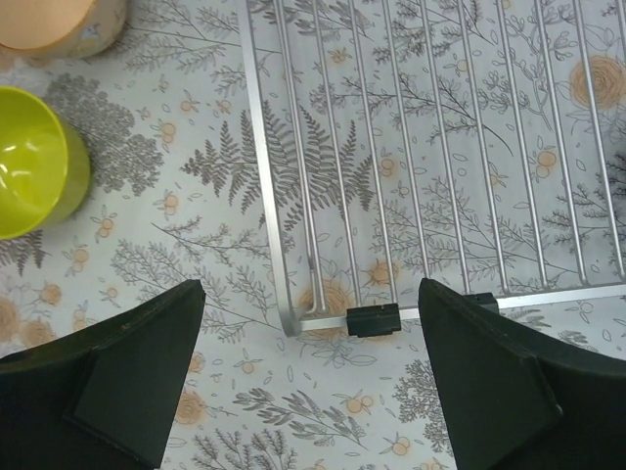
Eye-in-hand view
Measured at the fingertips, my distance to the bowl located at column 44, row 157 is 0.298 m.
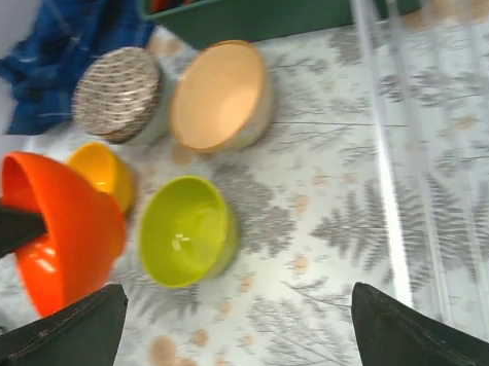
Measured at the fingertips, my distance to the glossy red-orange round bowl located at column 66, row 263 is 0.120 m.
